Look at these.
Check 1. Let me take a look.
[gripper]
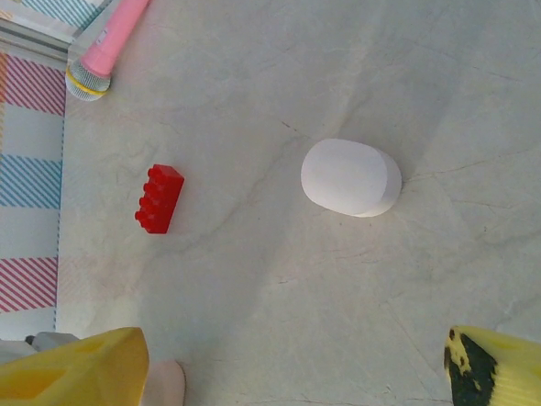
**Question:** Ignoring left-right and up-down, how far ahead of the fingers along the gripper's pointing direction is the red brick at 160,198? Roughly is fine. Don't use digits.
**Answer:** two hundred fifty-two millimetres

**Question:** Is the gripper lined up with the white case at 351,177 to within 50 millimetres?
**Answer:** yes

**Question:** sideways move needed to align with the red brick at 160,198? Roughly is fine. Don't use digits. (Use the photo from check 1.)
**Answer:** one hundred twenty-nine millimetres left

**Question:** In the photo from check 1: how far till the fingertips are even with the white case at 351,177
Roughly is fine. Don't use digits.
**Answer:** one hundred eighteen millimetres

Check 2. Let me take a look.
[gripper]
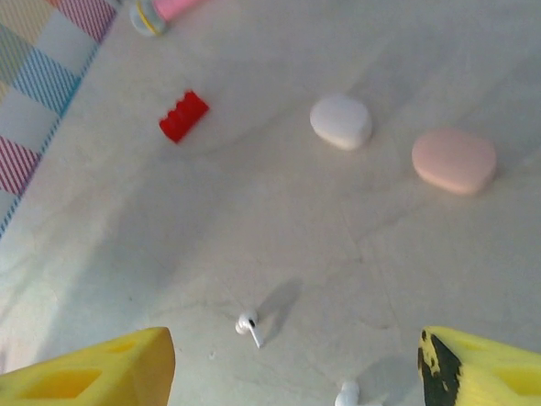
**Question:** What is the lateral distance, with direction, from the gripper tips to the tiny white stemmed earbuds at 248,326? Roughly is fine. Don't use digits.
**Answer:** thirty-six millimetres left

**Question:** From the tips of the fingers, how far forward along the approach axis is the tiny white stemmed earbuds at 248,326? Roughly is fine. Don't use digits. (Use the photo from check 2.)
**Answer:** one hundred sixty millimetres

